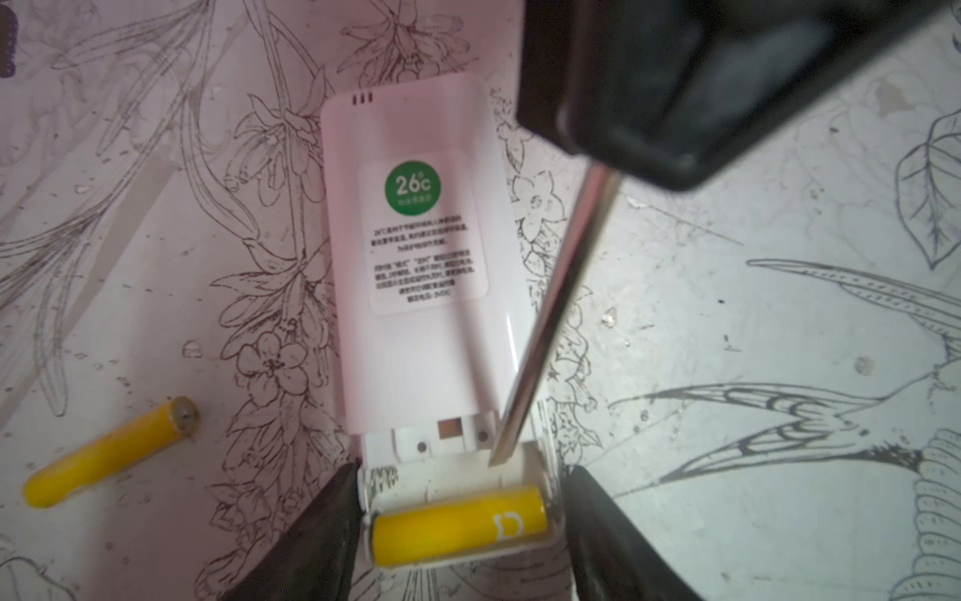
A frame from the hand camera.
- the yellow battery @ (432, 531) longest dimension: 45 mm.
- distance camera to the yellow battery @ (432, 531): 86 mm.
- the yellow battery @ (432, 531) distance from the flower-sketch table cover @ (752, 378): 102 mm.
